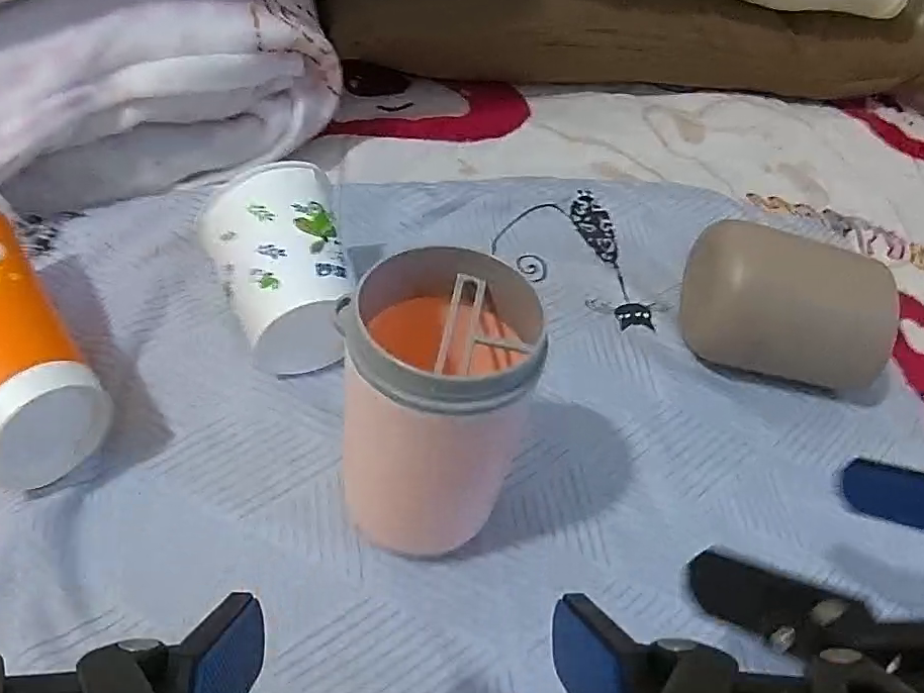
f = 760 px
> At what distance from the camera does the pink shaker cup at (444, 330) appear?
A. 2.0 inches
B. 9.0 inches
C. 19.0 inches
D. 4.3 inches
B.
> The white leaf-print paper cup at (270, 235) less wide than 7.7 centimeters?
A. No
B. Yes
B.
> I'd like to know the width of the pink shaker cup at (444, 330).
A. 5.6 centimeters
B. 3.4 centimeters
A.
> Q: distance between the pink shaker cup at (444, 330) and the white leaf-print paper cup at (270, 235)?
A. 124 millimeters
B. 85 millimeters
A.
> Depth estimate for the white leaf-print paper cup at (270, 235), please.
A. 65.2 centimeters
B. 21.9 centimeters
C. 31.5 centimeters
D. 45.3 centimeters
C.
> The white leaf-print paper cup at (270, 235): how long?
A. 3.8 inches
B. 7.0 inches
A.
